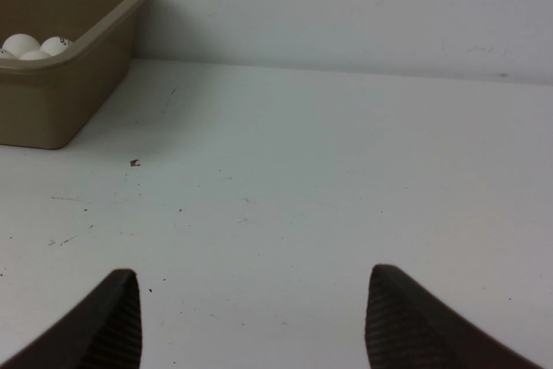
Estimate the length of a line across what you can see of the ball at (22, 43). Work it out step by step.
True size ≈ 3.1 cm
Edges: (5, 50), (35, 39)
Apparent size = √((35 − 5)² + (50 − 39)²) = 32 px
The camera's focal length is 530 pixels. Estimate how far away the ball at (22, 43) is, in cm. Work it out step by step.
Distance = focal length × true size / apparent size = 530 × 3.1 / 32 = 51.3 cm
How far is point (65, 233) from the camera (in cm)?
36.1
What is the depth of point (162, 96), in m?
0.531
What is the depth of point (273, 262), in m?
0.338
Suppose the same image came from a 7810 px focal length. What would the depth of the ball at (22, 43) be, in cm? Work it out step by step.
Distance = focal length × true size / apparent size = 7810 × 3.1 / 32 = 756.6 cm
